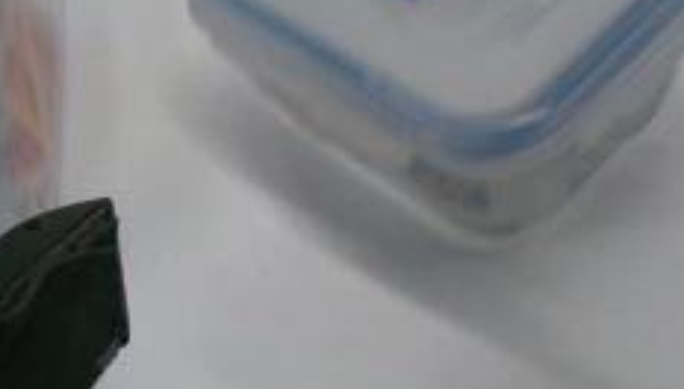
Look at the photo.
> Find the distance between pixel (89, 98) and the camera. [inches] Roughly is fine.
9 in.
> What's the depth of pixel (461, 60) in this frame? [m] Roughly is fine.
0.13 m.
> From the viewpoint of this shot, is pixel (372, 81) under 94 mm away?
No.
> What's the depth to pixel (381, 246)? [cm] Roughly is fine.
17 cm.
